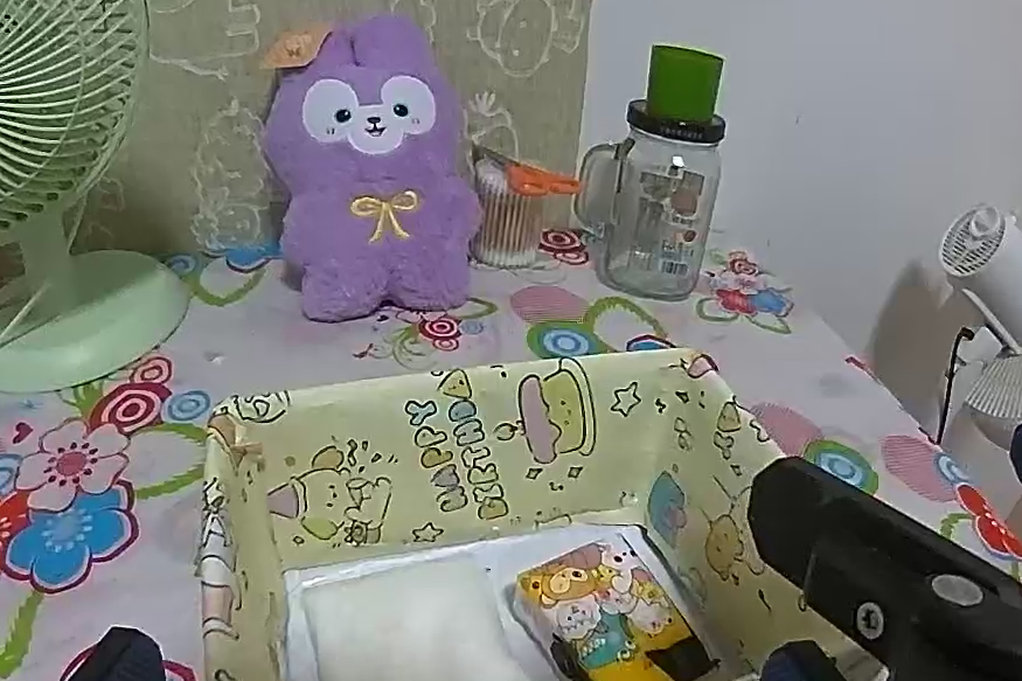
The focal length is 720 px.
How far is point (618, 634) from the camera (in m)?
0.249
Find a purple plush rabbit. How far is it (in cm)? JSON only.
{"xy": [367, 127], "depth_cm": 44.3}
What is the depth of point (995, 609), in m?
0.065
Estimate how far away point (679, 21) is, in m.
0.523
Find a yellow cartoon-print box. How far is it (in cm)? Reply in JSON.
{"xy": [626, 438], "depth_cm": 29.9}
